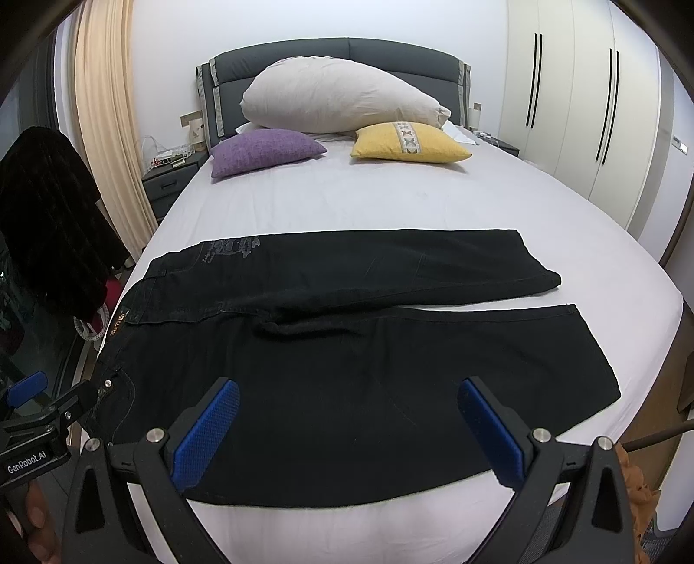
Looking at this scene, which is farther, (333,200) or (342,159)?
(342,159)

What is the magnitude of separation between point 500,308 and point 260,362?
327mm

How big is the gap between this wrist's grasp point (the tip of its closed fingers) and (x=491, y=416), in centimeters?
7.1

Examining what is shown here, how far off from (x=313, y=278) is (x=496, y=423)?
1.092 feet

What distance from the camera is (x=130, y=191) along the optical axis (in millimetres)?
1245

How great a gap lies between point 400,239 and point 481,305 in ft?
0.628

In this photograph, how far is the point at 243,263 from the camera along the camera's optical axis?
410mm

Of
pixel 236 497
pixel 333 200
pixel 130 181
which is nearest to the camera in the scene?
pixel 236 497

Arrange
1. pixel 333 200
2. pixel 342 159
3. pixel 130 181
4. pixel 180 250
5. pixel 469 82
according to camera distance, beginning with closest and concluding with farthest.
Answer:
1. pixel 180 250
2. pixel 333 200
3. pixel 342 159
4. pixel 130 181
5. pixel 469 82

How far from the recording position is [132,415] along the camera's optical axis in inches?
8.20

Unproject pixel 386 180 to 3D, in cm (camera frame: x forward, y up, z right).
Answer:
(73.1, 34.9, 11.6)

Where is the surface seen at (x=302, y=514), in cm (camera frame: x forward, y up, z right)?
(16.8, -17.6, -3.6)

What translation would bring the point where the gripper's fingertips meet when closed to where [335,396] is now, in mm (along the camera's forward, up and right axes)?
(122, -57, -12)

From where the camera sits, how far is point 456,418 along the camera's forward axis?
0.752 feet

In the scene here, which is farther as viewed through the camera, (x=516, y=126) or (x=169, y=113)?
(x=516, y=126)

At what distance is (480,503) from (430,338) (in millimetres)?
195

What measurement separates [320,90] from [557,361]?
1419 millimetres

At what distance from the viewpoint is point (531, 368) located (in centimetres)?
26.5

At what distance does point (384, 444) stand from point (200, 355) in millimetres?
222

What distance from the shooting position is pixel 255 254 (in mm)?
431

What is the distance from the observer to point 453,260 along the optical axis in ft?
1.410

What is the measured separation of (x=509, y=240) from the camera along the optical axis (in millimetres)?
491

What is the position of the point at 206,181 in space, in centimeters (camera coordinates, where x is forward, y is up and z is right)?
(79.4, 41.8, -49.4)

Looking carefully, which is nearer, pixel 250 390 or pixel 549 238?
pixel 250 390

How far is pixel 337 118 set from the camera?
44.97 inches

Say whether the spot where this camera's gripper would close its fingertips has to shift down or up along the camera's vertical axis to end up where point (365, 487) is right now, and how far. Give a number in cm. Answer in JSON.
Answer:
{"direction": "down", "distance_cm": 11.8}

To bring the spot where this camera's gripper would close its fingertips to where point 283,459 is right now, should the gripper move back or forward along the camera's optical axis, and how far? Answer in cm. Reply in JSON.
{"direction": "forward", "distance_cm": 7.2}
